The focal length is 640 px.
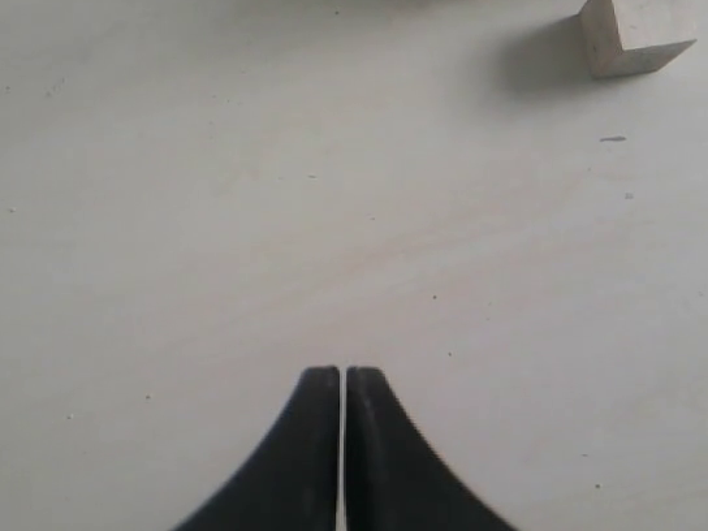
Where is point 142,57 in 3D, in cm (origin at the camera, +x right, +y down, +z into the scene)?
(-11.7, -11.5, 35.0)

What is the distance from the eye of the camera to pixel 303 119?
34.7cm

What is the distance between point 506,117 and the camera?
35.0 centimetres

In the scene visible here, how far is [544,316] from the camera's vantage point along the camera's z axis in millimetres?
338

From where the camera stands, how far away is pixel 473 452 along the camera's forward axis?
1.083 ft

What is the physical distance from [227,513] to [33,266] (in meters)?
0.309

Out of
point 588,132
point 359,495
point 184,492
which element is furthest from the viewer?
point 588,132

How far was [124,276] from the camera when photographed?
1.105 ft

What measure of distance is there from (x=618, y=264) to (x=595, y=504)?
0.398ft

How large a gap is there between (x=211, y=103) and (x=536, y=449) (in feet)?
0.819

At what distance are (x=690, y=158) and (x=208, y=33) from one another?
0.271 metres

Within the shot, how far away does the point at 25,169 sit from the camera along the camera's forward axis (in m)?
0.342

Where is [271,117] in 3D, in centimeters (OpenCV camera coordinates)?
(-4.5, -8.1, 34.7)

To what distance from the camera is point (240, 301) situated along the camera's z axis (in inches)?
13.23

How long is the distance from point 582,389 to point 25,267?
11.66 inches

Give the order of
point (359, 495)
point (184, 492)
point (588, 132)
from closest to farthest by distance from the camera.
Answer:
1. point (359, 495)
2. point (184, 492)
3. point (588, 132)

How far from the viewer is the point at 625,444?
0.332 m

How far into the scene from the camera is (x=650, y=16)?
31.8 cm

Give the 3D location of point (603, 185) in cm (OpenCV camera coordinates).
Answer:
(13.3, -4.3, 34.6)

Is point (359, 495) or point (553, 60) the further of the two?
point (553, 60)

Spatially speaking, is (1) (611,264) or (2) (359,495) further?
(1) (611,264)

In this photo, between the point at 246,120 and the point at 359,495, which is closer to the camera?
the point at 359,495

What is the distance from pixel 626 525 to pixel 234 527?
31.5 centimetres
